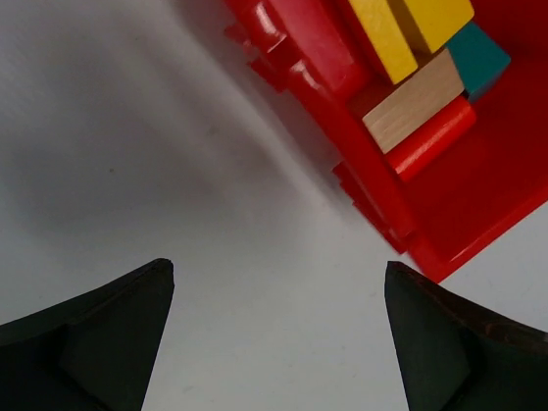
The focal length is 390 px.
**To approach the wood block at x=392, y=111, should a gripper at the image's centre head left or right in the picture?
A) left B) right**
B

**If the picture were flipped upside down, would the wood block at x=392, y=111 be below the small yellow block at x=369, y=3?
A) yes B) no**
B

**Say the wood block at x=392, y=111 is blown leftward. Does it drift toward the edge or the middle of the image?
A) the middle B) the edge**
A

